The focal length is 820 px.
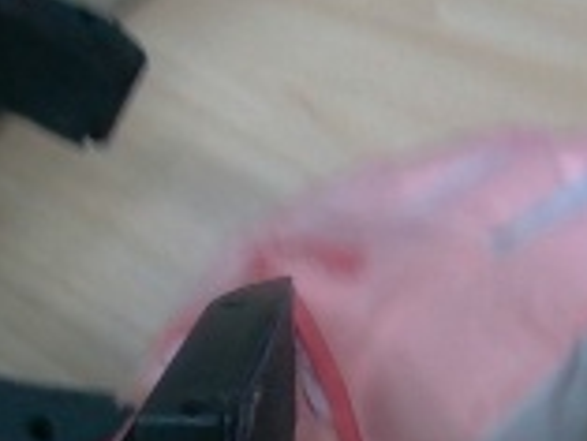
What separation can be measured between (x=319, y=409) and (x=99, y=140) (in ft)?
0.237

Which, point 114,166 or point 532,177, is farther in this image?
point 114,166

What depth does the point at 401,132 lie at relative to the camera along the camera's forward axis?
26.2 cm

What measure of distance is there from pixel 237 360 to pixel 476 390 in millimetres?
44

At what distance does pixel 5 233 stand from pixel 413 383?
0.615ft

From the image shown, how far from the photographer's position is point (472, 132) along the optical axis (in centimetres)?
25.7

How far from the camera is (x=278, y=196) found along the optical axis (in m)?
0.255

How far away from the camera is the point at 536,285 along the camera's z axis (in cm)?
11.8

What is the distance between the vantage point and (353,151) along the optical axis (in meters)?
0.261

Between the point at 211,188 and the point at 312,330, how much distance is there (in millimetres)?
144

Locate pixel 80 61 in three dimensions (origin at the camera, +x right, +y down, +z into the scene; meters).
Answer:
(-0.036, -0.027, 0.147)

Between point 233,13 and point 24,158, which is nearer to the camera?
point 24,158

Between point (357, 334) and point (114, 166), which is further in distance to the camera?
point (114, 166)

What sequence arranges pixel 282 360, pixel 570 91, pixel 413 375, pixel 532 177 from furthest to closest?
pixel 570 91, pixel 532 177, pixel 413 375, pixel 282 360

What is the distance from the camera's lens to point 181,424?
67mm

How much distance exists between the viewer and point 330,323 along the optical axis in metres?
0.124

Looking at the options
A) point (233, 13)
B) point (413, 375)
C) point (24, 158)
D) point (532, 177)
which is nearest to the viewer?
point (413, 375)

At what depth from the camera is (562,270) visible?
0.118 m

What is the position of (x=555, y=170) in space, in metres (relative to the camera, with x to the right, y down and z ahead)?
(0.046, -0.009, 0.140)

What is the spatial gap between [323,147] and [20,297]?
102mm

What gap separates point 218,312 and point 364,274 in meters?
0.041

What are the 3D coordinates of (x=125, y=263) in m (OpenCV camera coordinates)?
(-0.049, 0.013, 0.250)

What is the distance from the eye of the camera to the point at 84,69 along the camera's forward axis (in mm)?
148
